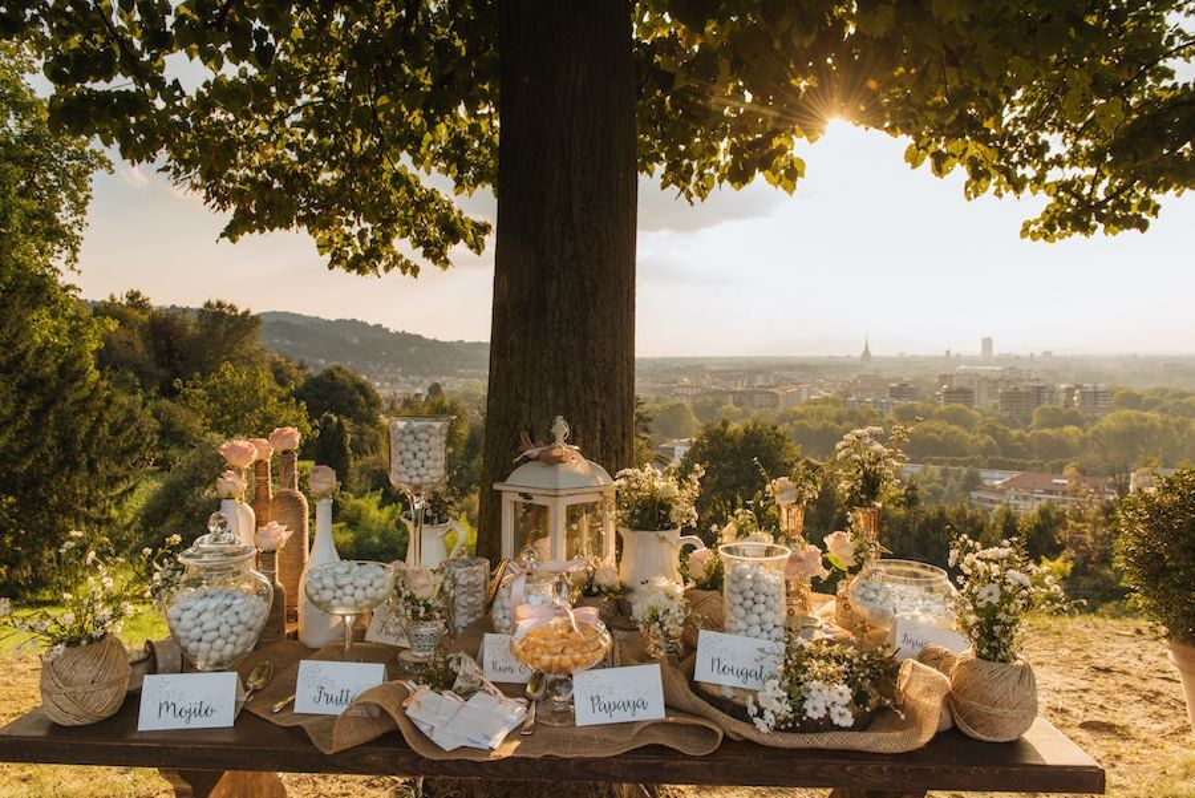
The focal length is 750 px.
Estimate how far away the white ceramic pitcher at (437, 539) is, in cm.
244.3
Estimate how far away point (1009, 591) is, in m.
1.764
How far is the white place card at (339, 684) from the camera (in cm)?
189.6
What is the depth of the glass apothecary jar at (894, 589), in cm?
221.9
